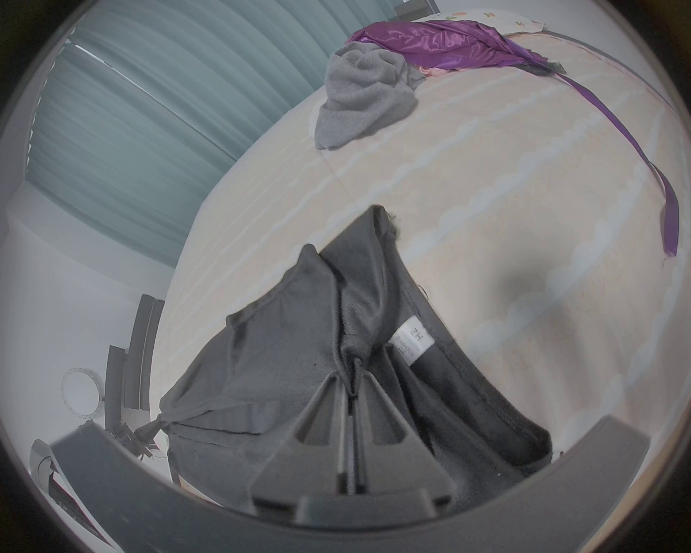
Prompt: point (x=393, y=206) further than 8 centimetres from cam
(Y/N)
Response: Y

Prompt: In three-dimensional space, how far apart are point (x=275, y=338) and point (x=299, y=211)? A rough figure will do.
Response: 16 centimetres

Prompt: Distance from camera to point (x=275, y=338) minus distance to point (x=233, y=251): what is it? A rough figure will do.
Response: -15 centimetres

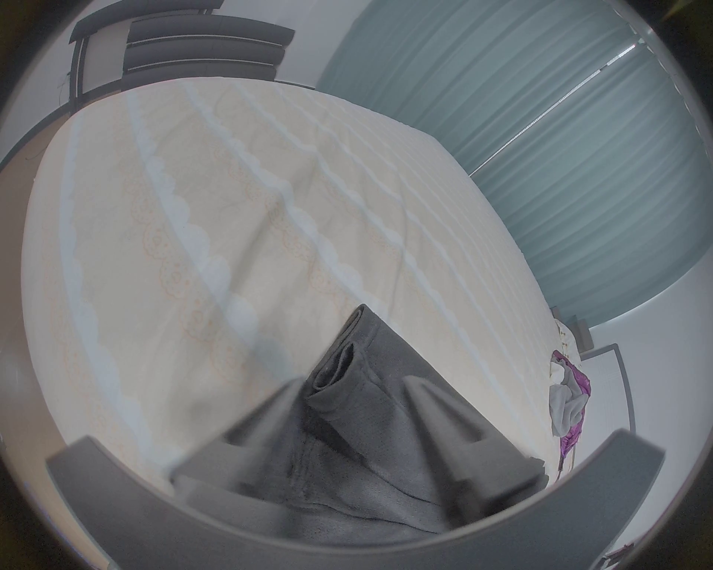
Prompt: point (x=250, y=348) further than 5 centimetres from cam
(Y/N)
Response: Y

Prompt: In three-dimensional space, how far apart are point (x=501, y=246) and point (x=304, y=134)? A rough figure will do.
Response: 66 centimetres

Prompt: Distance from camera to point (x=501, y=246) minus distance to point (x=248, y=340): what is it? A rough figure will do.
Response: 46 centimetres

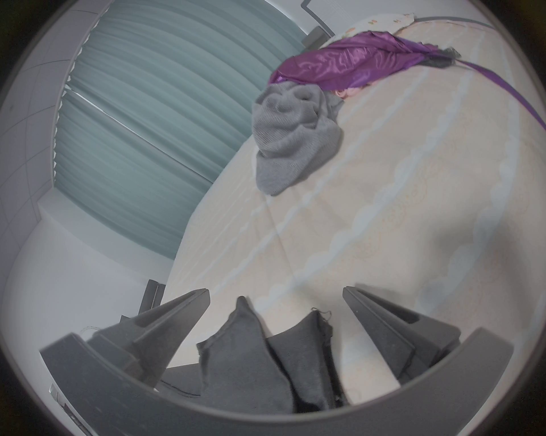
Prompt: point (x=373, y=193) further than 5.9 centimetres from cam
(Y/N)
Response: Y

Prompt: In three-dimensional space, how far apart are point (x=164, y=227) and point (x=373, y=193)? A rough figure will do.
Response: 223 centimetres

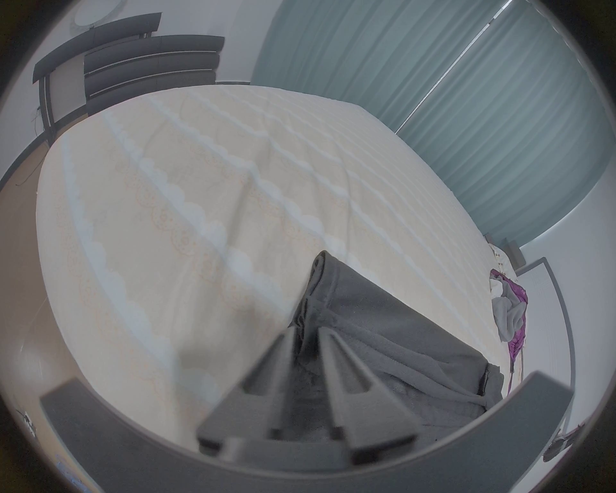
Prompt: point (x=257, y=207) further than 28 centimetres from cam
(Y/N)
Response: N

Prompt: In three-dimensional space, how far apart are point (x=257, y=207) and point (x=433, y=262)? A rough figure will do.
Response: 30 centimetres

